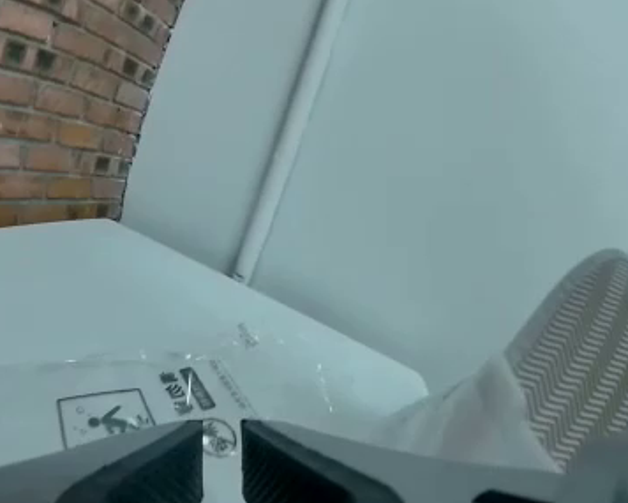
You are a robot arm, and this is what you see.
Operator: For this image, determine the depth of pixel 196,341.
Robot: about 0.283 metres
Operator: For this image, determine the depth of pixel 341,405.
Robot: about 0.307 metres
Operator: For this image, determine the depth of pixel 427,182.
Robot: about 0.539 metres
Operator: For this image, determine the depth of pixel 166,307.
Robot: about 0.316 metres
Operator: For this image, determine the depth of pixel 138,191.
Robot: about 0.605 metres
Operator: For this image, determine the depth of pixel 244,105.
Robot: about 0.552 metres
